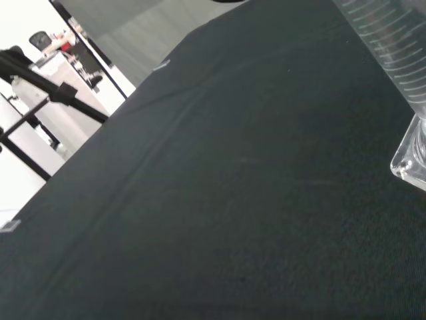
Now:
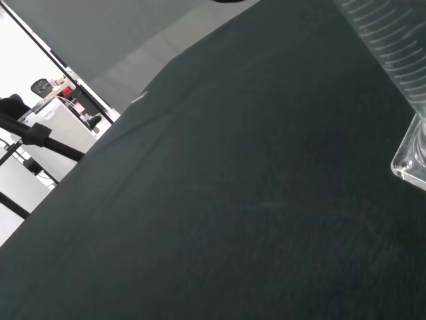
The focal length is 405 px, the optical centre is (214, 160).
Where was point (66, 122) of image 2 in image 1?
[70, 79]
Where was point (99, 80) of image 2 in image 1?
[107, 39]
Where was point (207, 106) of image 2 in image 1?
[242, 82]
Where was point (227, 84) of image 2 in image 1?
[262, 62]
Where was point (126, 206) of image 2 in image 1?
[169, 170]
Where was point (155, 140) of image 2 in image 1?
[189, 110]
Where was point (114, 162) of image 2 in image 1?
[146, 127]
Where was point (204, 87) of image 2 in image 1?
[235, 62]
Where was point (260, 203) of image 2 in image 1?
[309, 177]
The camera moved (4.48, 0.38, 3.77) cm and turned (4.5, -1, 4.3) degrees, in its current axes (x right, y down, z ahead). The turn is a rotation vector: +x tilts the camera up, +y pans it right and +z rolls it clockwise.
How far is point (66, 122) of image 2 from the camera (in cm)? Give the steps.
Match in image 1: (70, 79)
Lens distortion: small
Corrected for the turn = (70, 79) rotated by (-4.5, 1, -4.3) degrees = (75, 123)
Disparity in x = 75 - 66 = 9 px, too small to triangulate
Depth by eye ~ 260.1 cm
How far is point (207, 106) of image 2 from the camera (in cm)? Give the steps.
Match in image 1: (242, 82)
Lens distortion: small
Corrected for the turn = (242, 82) rotated by (-4.5, 1, -4.3) degrees = (244, 112)
Disparity in x = 244 - 207 = 37 px
Pixels from centre = 244 - 214 = 30 px
Depth = (focal length * move right - pixels from centre * move ahead) / disparity = (405 * 4.48 - 30 * 3.77) / 37 = (1814.4 - 113.1) / 37 = 1701.3 / 37 = 46.0 cm
